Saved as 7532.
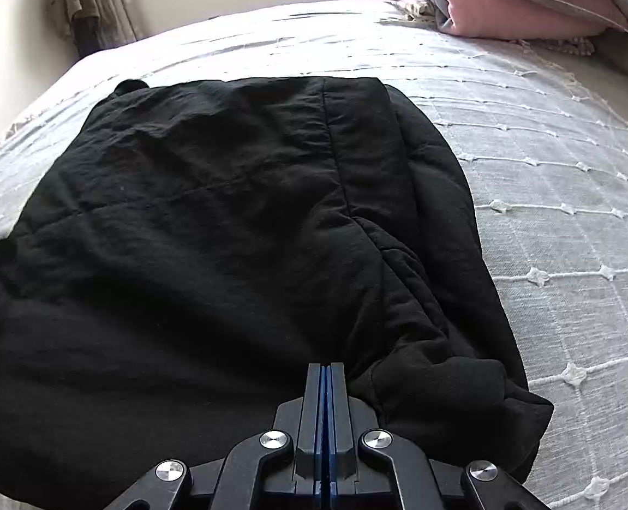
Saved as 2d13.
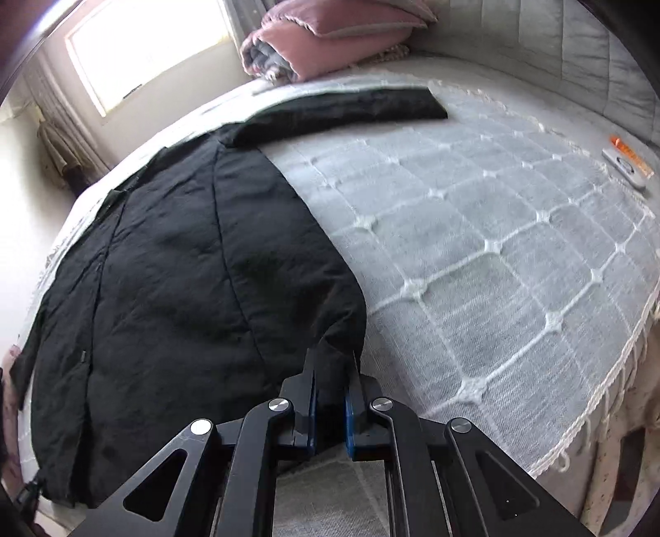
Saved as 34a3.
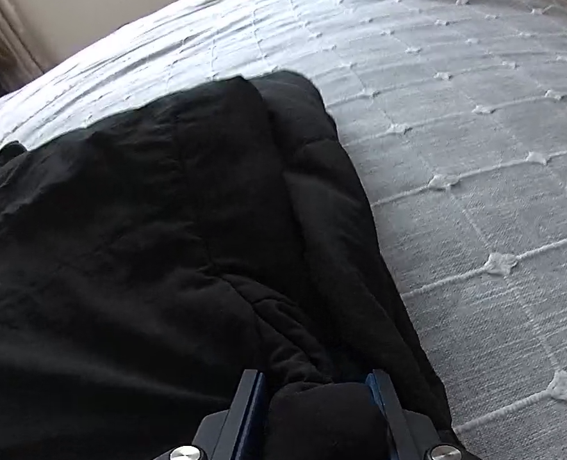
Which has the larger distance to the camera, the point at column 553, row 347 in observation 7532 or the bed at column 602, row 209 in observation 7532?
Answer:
The bed at column 602, row 209 in observation 7532 is further away.
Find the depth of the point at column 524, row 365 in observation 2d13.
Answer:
Its depth is about 11.0cm.
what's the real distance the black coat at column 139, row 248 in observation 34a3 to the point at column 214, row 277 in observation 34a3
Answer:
About 3.9cm.
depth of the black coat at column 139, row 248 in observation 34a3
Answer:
I'd say 15.5cm.
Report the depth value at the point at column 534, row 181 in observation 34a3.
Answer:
Approximately 21.0cm.
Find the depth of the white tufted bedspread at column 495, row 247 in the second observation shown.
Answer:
It's about 15.9cm away.
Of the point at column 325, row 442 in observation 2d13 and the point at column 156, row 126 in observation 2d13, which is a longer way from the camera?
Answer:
The point at column 156, row 126 in observation 2d13 is farther.
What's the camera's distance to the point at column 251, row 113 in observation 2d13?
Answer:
I'd estimate 51.7cm.
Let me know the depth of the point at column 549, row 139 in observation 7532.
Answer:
30.3cm or so.
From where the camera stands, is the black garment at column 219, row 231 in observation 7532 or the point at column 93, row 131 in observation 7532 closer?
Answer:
The black garment at column 219, row 231 in observation 7532 is the nearer one.
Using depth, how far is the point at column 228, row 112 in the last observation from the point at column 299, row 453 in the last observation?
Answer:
I get 15.9cm.
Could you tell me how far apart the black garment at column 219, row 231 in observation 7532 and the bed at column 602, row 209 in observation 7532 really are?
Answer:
About 31.9cm, straight-line.
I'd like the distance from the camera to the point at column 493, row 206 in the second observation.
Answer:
Roughly 18.0cm from the viewpoint.
